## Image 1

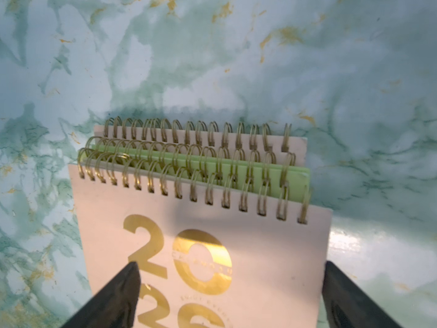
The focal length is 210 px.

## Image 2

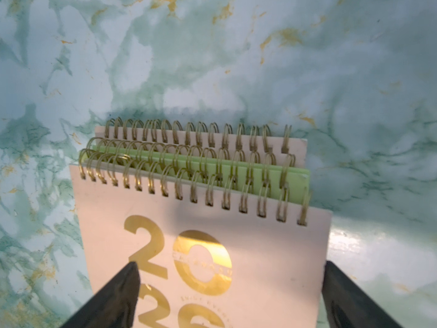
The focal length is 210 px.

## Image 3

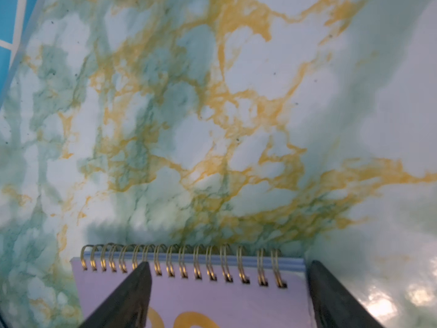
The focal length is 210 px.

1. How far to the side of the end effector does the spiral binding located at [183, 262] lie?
0.9 in left
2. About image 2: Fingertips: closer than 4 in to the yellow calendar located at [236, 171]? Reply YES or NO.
YES
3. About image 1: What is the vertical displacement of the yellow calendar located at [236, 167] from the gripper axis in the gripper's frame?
1.4 in up
